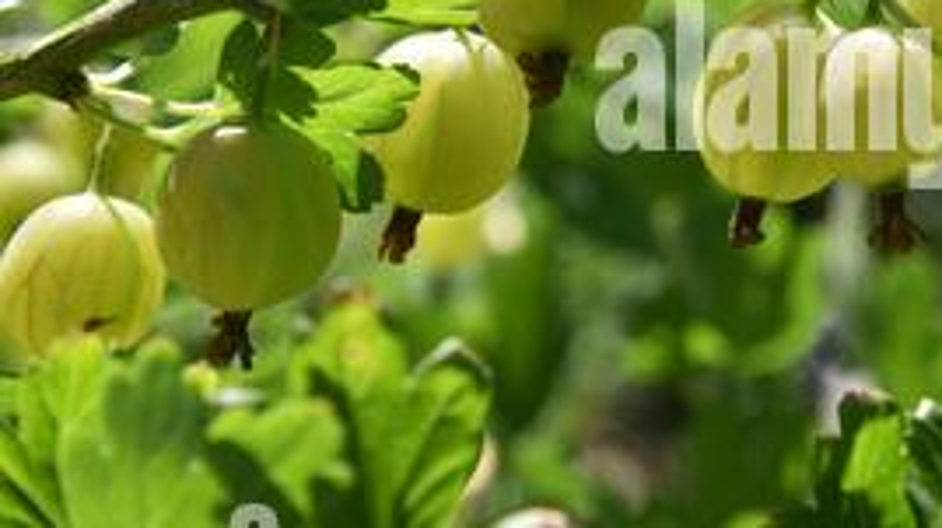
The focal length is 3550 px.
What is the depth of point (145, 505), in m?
0.353
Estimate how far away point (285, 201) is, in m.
0.312
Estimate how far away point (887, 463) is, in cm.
35.1
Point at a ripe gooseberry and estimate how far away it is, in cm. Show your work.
Location: (765, 113)
Edges: (754, 243), (772, 1)
Size in pixels = √((772 − 754)² + (243 − 1)²) = 243 px
Real size ≈ 2.2 cm
Depth = focal length × real size ÷ size in pixels = 3550 × 2.2 ÷ 243 = 32.1 cm
